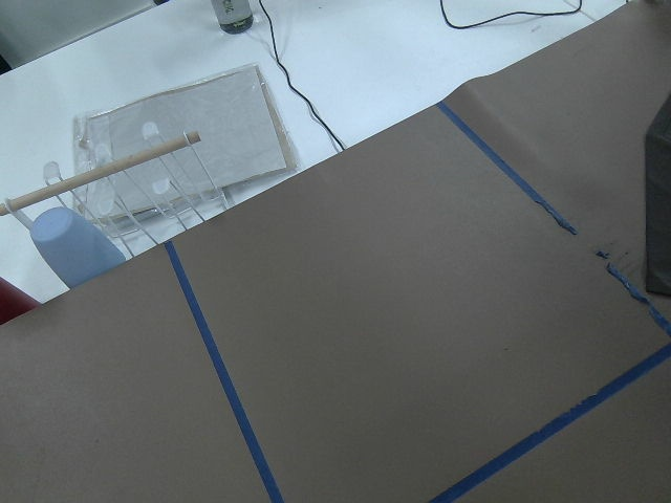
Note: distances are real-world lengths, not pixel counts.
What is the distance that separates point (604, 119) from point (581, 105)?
0.117 feet

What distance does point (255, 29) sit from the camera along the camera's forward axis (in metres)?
0.975

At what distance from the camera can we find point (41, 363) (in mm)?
547

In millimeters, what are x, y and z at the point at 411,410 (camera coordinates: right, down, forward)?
(72, 149, 467)

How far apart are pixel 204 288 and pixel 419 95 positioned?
49.8cm

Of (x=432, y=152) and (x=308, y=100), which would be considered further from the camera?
(x=308, y=100)

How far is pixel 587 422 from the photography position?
0.441m

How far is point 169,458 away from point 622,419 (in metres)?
0.425

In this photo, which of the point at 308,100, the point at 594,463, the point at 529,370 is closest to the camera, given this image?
the point at 594,463

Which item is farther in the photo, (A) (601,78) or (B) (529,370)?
(A) (601,78)

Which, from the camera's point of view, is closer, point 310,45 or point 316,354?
point 316,354

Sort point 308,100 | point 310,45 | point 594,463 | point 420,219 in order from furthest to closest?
point 310,45, point 308,100, point 420,219, point 594,463

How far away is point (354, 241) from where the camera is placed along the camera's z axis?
57.1cm

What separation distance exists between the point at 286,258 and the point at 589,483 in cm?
37.0

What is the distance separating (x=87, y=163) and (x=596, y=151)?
78.0cm

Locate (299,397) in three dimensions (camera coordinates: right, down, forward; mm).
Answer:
(-37, 143, 487)

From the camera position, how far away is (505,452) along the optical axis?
0.437 m

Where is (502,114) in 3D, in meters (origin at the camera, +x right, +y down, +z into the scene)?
(0.219, -0.184, 0.640)

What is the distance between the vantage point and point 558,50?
68.7 centimetres

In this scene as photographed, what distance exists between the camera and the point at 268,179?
762 mm

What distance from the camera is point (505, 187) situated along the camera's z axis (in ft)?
1.910

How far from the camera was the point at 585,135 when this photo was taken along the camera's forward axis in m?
0.605

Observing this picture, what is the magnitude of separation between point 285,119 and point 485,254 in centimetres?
45.1
